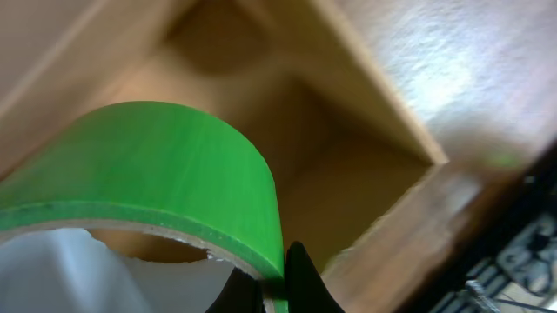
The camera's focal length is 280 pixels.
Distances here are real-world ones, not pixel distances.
The segment joining the spot at [390, 197] and the spot at [37, 87] has a length of 0.143m.
A straight line from the spot at [370, 114] to the spot at [486, 159] would be 0.183m long.
From the spot at [80, 293] to the spot at [271, 118] it is 0.146m.
Seen from the camera, the spot at [370, 114] lies at a depth of 0.149m.
The spot at [390, 197] appears at a camera distance of 0.129m.
